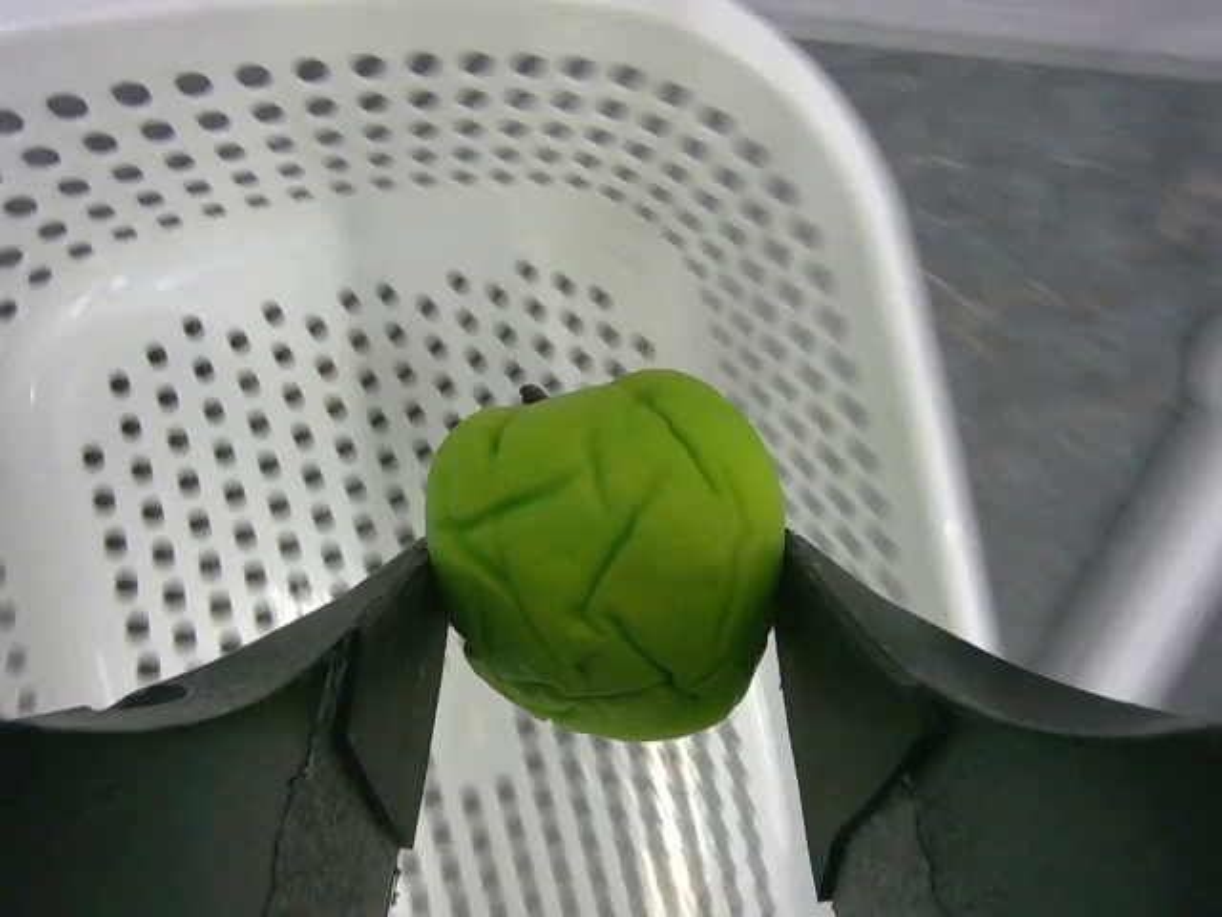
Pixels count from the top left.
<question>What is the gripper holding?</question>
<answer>A round, wrinkled green object</answer>
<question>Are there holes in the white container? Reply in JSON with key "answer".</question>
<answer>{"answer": "yes"}</answer>
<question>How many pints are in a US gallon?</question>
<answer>8 pints</answer>
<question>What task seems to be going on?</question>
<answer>A gripper is moving an item into or out of a basket.</answer>
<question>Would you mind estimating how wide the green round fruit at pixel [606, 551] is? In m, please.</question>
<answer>About 0.059 m across.</answer>
